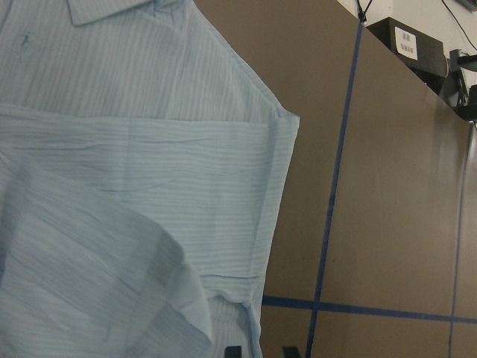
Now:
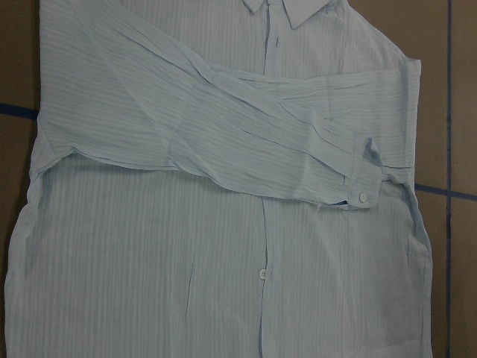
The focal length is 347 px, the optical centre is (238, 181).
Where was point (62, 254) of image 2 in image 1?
out of view
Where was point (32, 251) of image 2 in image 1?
out of view
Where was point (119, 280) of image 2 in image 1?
out of view
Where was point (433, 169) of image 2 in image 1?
[297, 273]
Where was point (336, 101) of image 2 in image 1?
[143, 162]
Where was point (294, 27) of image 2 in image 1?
[77, 22]
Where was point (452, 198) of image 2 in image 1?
[319, 311]
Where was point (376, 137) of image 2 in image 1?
[209, 227]
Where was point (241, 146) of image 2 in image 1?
out of view
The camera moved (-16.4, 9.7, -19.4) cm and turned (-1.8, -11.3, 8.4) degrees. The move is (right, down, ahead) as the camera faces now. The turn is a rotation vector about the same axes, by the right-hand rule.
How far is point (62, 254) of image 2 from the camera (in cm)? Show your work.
Match in image 1: out of view, so can't triangulate
Depth ≈ 33.0 cm
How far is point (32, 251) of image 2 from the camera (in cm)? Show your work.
Match in image 1: out of view, so can't triangulate
Depth ≈ 31.9 cm
